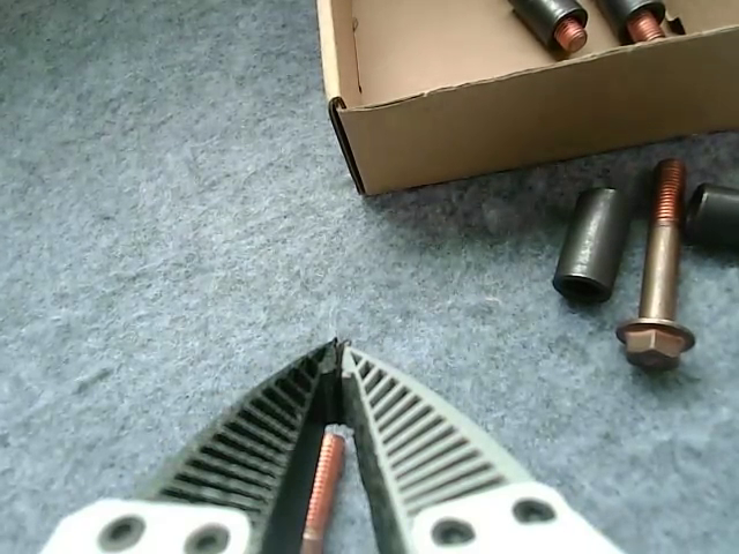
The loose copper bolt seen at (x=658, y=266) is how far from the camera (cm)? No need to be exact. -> Somewhere near 16 cm.
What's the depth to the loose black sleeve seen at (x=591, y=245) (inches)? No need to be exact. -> Depth: 6 in.
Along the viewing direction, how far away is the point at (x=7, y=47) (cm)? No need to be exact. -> Around 30 cm.
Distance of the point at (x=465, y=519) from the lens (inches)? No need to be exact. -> I'd say 3 in.
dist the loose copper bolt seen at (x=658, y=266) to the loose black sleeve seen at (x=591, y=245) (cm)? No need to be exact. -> Approximately 2 cm.
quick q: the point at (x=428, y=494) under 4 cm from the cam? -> no
